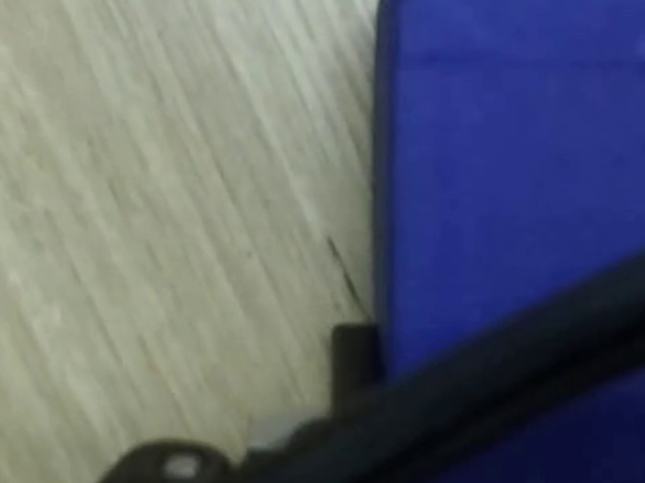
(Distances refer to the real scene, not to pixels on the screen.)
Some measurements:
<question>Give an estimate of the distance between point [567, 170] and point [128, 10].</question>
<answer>3 in</answer>
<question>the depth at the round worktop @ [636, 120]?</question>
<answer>round worktop not visible</answer>
